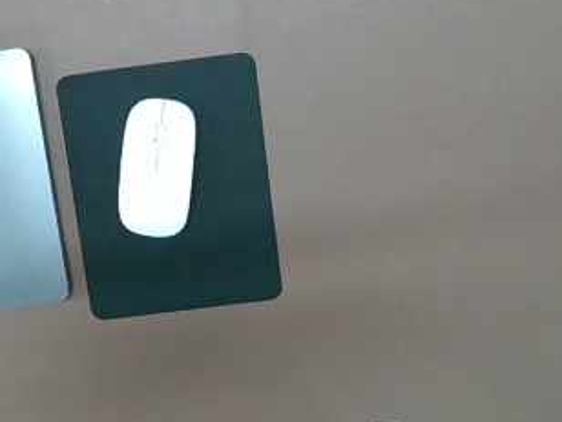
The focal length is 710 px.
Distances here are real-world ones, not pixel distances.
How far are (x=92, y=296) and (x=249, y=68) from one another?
9.13 inches

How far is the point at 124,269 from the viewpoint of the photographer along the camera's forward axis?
23.21 inches

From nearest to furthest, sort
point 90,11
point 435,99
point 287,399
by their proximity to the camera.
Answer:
point 90,11, point 435,99, point 287,399

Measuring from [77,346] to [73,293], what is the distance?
47mm

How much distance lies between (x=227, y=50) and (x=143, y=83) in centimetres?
7.3

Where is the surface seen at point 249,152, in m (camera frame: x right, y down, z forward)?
(-0.027, -0.048, 0.579)

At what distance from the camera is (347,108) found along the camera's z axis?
0.580 meters

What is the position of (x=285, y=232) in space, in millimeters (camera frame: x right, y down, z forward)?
(3, 18, 596)

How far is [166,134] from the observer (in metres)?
0.562

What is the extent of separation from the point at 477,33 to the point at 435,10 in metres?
0.039

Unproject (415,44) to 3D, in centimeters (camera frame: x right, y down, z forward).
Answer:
(10.7, -13.4, 57.5)

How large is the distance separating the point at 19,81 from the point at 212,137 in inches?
6.38

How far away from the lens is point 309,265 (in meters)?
0.603

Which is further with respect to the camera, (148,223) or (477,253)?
(477,253)

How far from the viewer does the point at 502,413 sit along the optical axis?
0.644m

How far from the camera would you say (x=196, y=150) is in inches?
22.63

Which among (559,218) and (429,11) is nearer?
(429,11)

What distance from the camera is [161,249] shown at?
1.933 ft

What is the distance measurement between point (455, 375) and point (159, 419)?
258mm

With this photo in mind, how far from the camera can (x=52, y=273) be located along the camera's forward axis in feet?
1.899

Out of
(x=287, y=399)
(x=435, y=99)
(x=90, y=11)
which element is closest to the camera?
(x=90, y=11)

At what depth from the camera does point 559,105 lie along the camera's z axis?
595 millimetres

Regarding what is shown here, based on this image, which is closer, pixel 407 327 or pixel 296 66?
pixel 296 66
